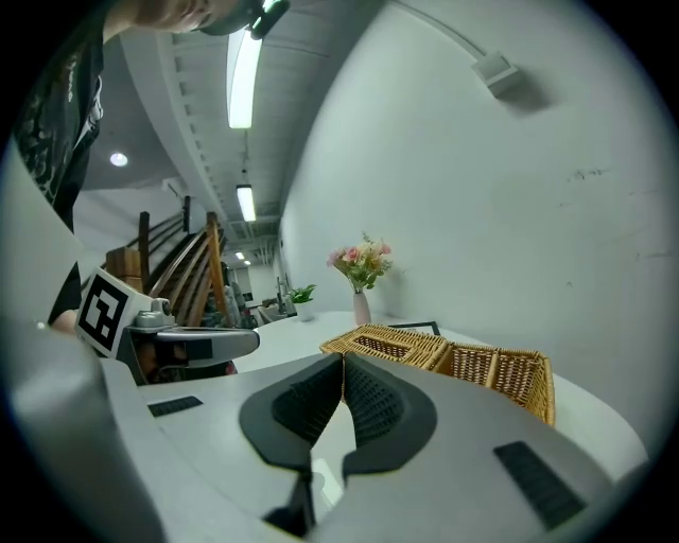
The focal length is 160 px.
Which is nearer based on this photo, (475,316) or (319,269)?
(475,316)

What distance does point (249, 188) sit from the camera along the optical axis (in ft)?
6.647

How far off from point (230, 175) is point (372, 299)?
290.7 centimetres

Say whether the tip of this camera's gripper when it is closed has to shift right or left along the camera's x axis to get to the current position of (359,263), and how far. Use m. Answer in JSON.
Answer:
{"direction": "right", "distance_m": 0.057}

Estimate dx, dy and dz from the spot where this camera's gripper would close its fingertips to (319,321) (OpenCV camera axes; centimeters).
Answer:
(-10.5, 18.2, 65.4)

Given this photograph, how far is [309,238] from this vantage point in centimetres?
149.5

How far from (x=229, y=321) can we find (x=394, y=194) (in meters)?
3.235

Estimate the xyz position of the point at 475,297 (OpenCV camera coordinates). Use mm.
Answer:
(335, 60, 336)

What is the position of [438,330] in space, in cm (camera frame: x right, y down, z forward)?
(27.3, 16.2, 40.6)

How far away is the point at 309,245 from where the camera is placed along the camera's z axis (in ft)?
5.043

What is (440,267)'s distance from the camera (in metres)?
0.419

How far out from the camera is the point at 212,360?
11.9 cm

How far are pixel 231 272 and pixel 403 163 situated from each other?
4961 mm

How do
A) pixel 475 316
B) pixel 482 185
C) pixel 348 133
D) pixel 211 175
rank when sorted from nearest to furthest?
pixel 482 185 → pixel 475 316 → pixel 348 133 → pixel 211 175

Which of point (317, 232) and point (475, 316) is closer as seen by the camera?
point (475, 316)

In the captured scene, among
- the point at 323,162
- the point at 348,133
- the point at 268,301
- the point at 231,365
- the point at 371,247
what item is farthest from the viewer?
the point at 268,301

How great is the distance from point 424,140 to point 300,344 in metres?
0.768

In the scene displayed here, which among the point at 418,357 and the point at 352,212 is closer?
the point at 418,357

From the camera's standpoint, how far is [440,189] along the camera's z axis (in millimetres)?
369

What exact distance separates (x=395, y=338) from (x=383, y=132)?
0.689 meters

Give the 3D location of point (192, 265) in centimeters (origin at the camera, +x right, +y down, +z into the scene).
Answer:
(-198.2, -10.5, 166.5)

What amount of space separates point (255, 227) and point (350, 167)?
13.378 feet

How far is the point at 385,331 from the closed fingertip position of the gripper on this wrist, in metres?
0.220

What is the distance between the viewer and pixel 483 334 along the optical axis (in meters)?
0.321

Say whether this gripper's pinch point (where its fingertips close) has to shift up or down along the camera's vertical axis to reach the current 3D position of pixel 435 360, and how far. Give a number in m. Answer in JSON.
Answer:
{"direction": "down", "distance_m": 0.058}

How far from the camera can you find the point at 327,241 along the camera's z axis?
44.15 inches

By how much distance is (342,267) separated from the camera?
1.919ft
